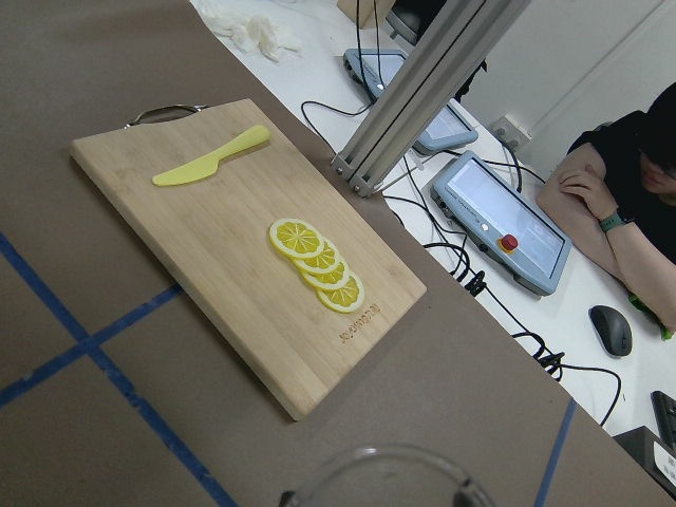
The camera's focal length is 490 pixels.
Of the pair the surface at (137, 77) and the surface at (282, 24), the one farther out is the surface at (282, 24).
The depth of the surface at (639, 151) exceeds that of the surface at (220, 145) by fifty-one centimetres.
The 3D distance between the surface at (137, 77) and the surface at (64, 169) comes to seventeen centimetres.
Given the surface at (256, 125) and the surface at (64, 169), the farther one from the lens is the surface at (256, 125).
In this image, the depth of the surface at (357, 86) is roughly one hundred three centimetres.
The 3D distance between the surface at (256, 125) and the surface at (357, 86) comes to fifty centimetres.
